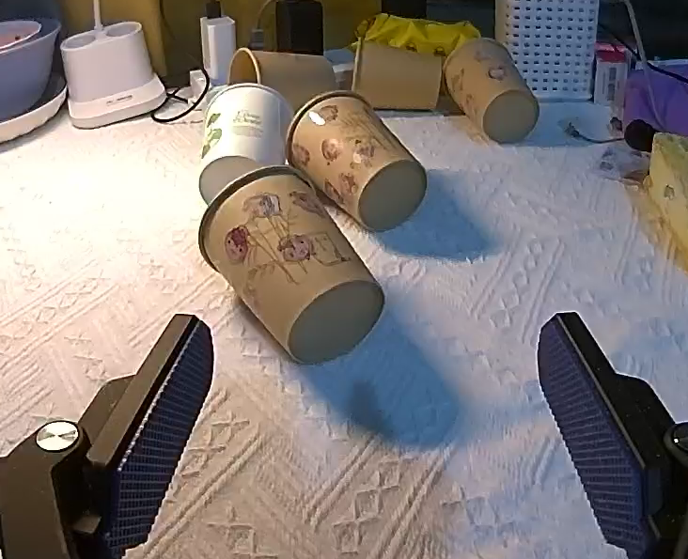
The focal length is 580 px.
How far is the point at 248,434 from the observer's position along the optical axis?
0.251m

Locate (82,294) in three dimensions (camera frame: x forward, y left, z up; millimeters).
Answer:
(323, 156, -14)

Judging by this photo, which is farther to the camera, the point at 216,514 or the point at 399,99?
the point at 399,99

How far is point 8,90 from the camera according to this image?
46.8 cm

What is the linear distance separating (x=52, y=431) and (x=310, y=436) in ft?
0.581

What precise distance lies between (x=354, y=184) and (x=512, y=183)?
0.451 ft

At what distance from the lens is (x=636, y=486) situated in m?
0.071

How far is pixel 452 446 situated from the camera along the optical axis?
241mm

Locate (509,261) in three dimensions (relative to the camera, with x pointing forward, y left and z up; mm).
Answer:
(341, -100, 9)

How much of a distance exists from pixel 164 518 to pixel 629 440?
19.2 cm

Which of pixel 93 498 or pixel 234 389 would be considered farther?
pixel 234 389

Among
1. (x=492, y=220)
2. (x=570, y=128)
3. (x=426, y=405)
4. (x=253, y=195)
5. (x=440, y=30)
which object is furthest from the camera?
(x=440, y=30)

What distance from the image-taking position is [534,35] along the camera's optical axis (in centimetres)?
50.1

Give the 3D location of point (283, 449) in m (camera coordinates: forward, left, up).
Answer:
(0.244, 0.026, -0.074)

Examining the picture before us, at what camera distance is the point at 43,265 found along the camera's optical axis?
34.3 centimetres

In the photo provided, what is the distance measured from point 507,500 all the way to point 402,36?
45.6 centimetres

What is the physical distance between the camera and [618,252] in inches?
13.39

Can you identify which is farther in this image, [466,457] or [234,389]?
[234,389]

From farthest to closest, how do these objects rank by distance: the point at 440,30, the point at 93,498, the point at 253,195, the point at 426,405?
the point at 440,30, the point at 253,195, the point at 426,405, the point at 93,498

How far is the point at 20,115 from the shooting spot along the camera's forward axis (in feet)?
1.637

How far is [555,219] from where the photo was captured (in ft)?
1.230

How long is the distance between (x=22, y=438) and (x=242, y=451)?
0.350 ft

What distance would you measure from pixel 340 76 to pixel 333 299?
0.350 m
